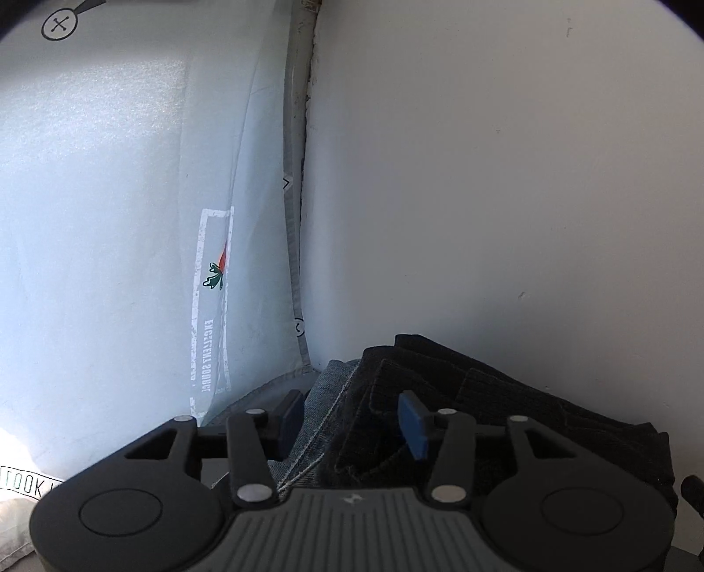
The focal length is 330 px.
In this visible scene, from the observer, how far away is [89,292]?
177 mm

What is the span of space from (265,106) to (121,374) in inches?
9.87

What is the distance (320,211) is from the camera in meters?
0.34

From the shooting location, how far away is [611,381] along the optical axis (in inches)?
8.61

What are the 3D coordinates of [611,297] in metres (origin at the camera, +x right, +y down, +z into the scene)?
(0.206, -0.018, 0.198)

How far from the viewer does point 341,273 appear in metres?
0.36

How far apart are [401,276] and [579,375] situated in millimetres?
196

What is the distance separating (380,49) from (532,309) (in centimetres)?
26.7

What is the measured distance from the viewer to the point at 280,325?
0.34 metres

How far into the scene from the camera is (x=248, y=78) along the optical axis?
19.7 cm

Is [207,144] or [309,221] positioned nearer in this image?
[207,144]

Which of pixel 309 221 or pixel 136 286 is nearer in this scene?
pixel 136 286

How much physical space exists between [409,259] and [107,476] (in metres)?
0.29

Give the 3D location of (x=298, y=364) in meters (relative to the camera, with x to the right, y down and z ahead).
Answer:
(-0.062, 0.053, 0.387)

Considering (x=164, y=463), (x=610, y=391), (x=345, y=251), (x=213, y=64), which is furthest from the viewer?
(x=345, y=251)

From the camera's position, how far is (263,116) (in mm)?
226

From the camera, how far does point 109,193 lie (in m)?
0.16

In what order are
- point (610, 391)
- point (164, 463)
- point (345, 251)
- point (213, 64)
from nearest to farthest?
point (164, 463) < point (213, 64) < point (610, 391) < point (345, 251)

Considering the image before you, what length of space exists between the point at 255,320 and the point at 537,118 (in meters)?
0.30

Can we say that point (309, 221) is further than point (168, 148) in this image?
Yes

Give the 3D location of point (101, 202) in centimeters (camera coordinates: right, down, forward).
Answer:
(-16.4, -7.7, 15.9)

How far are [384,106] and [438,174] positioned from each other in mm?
81

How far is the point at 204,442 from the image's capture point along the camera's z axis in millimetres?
84
